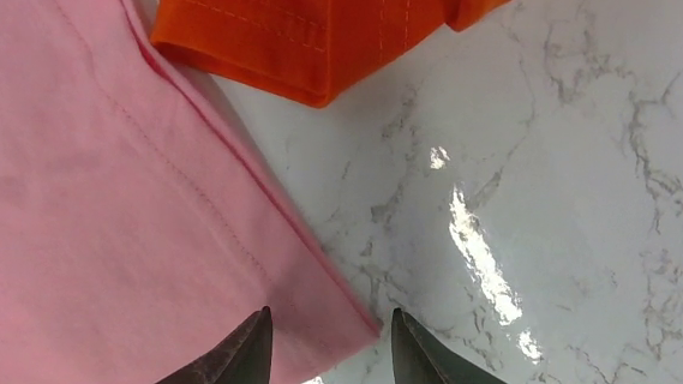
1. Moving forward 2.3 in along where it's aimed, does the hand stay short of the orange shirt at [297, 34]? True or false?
false
